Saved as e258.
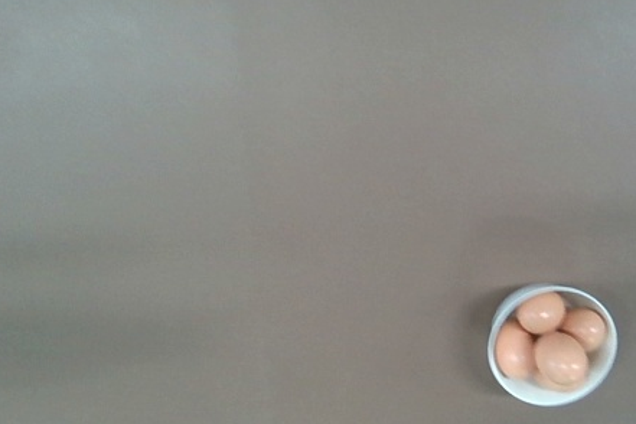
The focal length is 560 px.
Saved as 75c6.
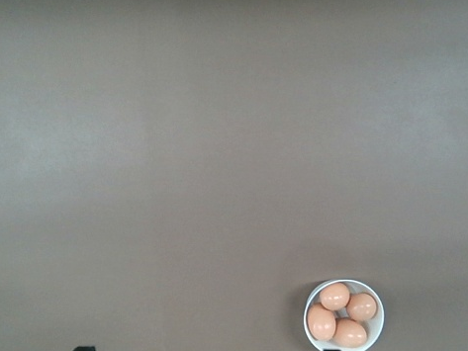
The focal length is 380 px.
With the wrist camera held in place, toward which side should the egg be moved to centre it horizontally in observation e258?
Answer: left
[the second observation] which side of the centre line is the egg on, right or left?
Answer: right
